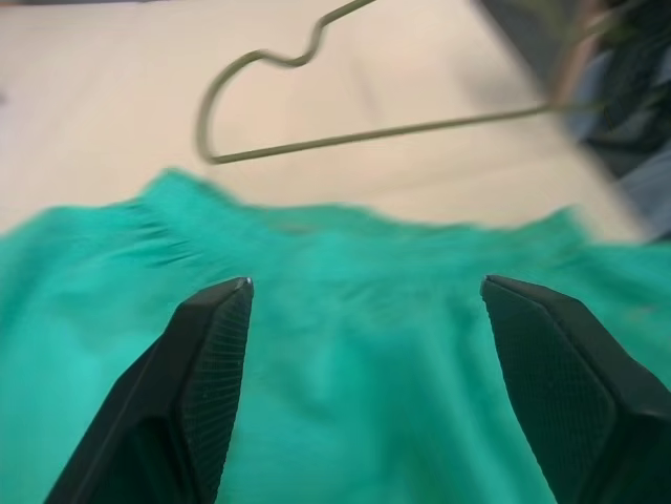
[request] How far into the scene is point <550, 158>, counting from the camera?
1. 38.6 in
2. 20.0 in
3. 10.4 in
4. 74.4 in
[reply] 3.
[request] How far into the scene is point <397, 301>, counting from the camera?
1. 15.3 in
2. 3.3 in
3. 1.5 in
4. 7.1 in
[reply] 4.
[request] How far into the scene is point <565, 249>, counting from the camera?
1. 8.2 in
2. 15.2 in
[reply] 1.
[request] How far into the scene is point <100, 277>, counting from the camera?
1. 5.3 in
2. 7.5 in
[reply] 2.
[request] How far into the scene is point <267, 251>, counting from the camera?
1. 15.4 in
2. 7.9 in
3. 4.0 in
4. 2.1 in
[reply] 2.
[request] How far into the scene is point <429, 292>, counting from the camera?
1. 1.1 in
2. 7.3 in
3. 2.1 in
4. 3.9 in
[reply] 2.
